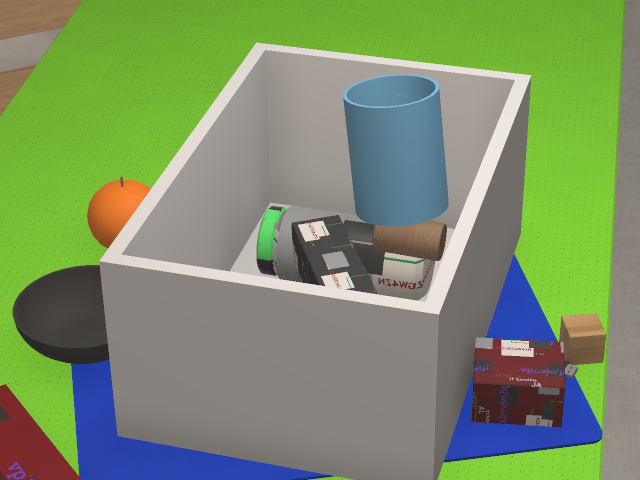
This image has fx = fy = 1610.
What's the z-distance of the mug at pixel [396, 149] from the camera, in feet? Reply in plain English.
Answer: The estimated depth of the mug at pixel [396, 149] from the camera is 4 feet.
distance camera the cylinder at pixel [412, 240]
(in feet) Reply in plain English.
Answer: The depth of the cylinder at pixel [412, 240] is 5 feet.
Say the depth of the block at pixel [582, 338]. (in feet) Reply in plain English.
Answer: The range from the camera to the block at pixel [582, 338] is 4 feet.
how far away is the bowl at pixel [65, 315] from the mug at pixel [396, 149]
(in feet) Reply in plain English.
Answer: A string stretched from the mug at pixel [396, 149] to the bowl at pixel [65, 315] would measure 1 foot.
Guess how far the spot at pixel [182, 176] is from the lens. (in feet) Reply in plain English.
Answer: The spot at pixel [182, 176] lies at roughly 4 feet from the camera.
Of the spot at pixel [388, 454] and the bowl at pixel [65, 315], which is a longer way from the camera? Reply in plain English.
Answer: Between the spot at pixel [388, 454] and the bowl at pixel [65, 315], the more distant from the lens is the bowl at pixel [65, 315].
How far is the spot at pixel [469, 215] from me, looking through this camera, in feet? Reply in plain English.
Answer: The spot at pixel [469, 215] lies at roughly 4 feet from the camera.
